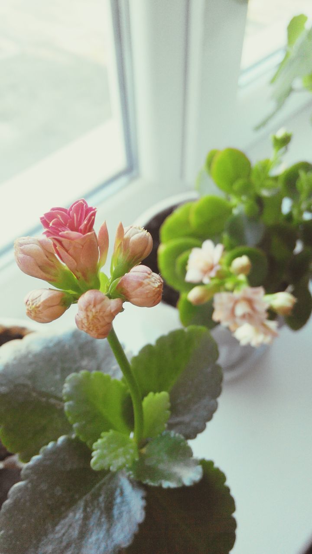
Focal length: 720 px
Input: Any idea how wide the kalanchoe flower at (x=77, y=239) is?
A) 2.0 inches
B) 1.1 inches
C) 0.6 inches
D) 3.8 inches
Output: C) 0.6 inches
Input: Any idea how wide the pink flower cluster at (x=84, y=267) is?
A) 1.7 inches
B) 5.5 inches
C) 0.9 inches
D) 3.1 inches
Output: A) 1.7 inches
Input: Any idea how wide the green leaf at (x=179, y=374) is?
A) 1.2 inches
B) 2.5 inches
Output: A) 1.2 inches
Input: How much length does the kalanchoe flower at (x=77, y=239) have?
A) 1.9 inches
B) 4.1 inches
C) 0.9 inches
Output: C) 0.9 inches
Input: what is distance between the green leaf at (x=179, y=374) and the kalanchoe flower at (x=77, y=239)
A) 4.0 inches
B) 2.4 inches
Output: A) 4.0 inches
